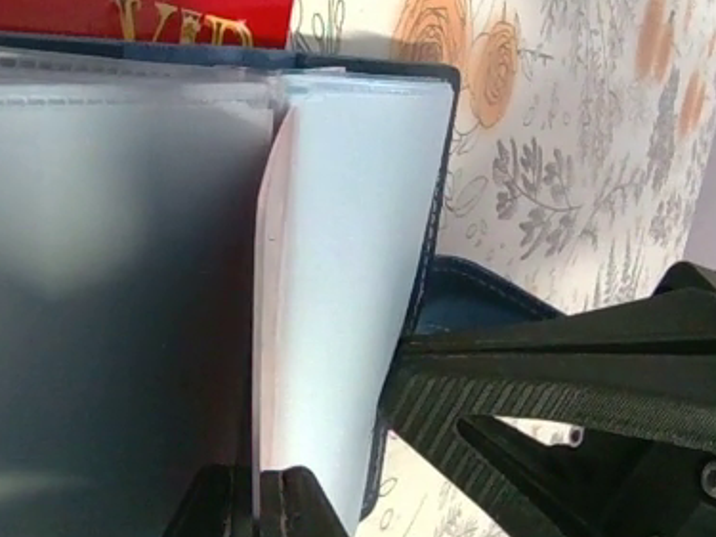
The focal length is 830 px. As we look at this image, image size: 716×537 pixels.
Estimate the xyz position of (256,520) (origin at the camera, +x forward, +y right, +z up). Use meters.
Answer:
(0.082, -0.010, -0.025)

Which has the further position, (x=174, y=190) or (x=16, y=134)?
(x=174, y=190)

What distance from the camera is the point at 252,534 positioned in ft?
0.262

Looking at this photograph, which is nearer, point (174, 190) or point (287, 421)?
point (174, 190)

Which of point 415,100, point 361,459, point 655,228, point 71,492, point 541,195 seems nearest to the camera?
point 71,492

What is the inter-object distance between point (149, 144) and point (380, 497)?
142 mm

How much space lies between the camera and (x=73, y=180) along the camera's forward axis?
0.274ft

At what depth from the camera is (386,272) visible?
160mm

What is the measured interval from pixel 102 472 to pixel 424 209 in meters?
0.090

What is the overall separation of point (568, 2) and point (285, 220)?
0.158 metres

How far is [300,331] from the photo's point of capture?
0.136 meters

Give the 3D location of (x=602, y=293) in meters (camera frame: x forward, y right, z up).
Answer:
(0.400, 0.110, -0.011)

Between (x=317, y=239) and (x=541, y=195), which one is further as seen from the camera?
(x=541, y=195)

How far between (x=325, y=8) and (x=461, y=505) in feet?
0.625

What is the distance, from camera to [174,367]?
0.354 feet

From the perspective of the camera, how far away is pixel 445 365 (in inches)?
6.74

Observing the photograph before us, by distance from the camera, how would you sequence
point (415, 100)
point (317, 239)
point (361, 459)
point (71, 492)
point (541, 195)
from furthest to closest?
point (541, 195), point (361, 459), point (415, 100), point (317, 239), point (71, 492)

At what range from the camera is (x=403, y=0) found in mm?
156

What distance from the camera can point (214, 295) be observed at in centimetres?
11.2

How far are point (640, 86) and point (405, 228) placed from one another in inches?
9.30

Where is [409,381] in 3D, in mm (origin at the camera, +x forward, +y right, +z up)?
(172, 10, -22)

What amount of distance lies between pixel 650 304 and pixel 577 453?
0.125ft

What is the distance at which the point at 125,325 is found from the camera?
9.7 cm
